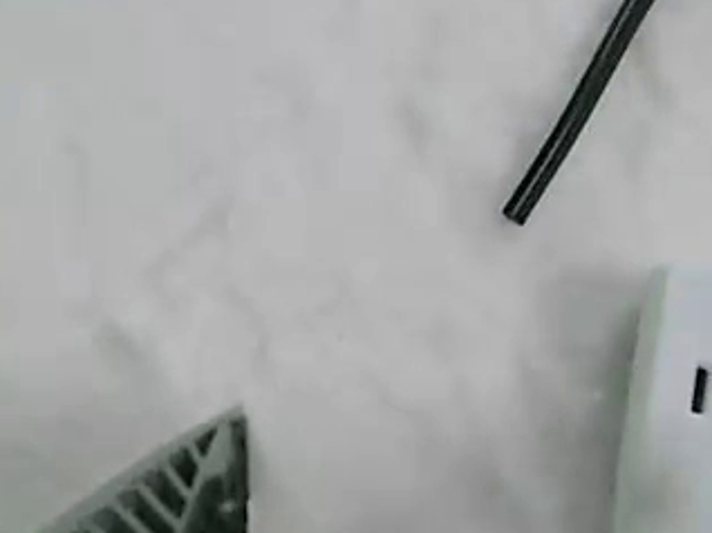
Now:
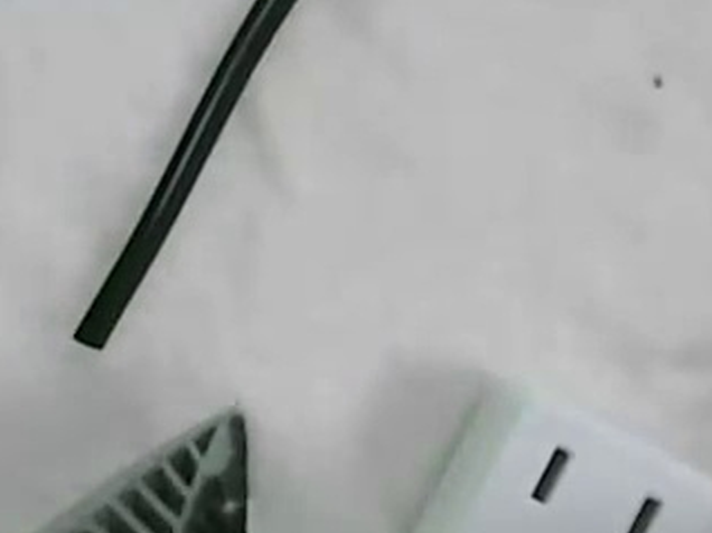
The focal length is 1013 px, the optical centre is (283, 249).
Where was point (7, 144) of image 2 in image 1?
[446, 75]
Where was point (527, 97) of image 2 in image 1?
out of view
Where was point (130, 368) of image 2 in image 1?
[541, 248]
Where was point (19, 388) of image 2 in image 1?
[448, 263]
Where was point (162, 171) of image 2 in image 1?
[569, 94]
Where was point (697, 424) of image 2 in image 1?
out of view
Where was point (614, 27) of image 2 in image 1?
out of view
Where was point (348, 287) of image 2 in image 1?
out of view
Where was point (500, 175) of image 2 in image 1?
out of view
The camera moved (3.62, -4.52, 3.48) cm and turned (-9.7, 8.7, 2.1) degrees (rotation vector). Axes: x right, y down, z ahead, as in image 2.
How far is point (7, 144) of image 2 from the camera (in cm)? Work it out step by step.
In image 1: (446, 75)
Lens distortion: small
Without the rotation = (446, 75) rotated by (9.7, -8.7, -2.1) degrees = (284, -109)
Disparity in x = 284 − 7 = 277 px
Pixels from centre = 284 − 283 = 1 px
Depth = (focal length × move right − pixels from centre × move ahead) ÷ disparity = (1013 × 3.62 − 1 × 3.48) ÷ 277 = (3667.06 − 3.48) ÷ 277 = 3663.58 ÷ 277 = 13.2 cm
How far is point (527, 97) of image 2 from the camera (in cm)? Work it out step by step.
In image 1: out of view, so can't triangulate
Depth ≈ 13.0 cm
